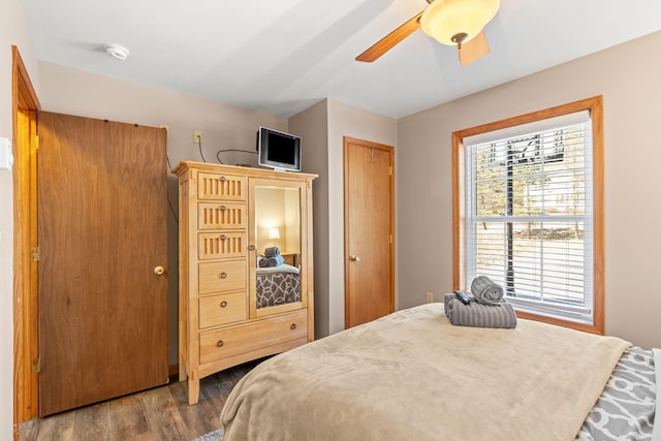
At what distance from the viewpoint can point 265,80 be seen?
256 centimetres

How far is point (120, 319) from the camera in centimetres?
232

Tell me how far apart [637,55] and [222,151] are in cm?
325

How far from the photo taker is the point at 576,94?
2297 millimetres

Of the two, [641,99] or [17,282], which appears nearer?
[17,282]

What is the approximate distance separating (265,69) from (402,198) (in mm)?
1924

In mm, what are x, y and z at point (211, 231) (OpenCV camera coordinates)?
(-882, 84, 2301)

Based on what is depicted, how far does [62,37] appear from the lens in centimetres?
197

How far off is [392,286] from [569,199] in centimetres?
180

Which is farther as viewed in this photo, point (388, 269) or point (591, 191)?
point (388, 269)

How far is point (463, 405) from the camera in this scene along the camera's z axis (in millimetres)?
908

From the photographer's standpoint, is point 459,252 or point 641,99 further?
point 459,252

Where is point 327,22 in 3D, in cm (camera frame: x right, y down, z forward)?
(-2, -117, 183)

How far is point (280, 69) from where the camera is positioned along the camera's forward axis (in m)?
2.40

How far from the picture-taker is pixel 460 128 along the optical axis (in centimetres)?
297

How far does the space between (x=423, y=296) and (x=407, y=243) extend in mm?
589

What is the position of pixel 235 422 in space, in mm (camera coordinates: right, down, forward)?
(-359, 769, 1183)

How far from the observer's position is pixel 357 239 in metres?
3.17

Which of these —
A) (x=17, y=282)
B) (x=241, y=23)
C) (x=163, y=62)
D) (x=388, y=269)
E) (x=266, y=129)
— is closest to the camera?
(x=17, y=282)

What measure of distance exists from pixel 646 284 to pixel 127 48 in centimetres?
375

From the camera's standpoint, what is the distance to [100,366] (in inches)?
88.4

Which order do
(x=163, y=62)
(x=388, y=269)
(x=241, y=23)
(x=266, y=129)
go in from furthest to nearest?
(x=388, y=269) > (x=266, y=129) > (x=163, y=62) > (x=241, y=23)

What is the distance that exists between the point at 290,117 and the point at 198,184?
5.13 feet
